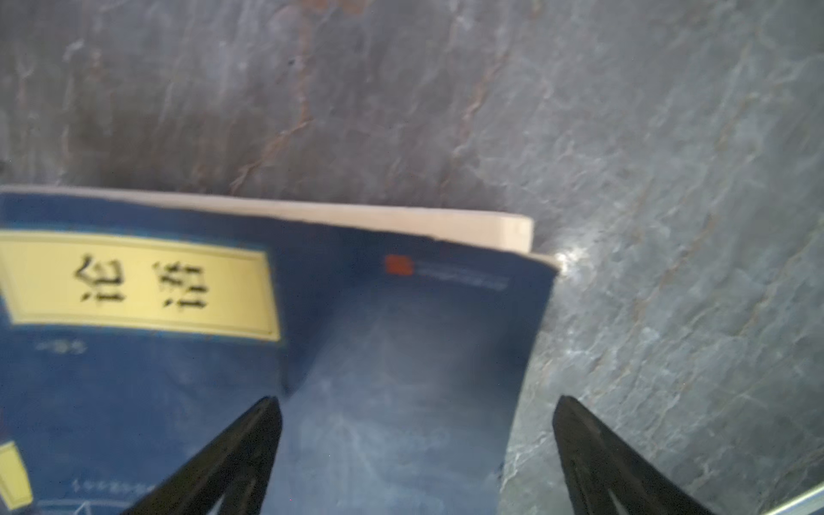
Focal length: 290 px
Input: What's the move from fingertips to the book seen at 181,306, per gripper axis? Round it.
Output: Left by 0.08m, up by 0.03m, forward by 0.02m
Input: what correction lines the end effector up with the yellow title label seen at 73,277? horizontal and vertical
Round it.
Output: Left by 0.11m, up by 0.04m
Input: Along the gripper's forward direction, how far do the fingertips have left to the yellow title label seen at 73,277? Round it.
Output: 0.02m
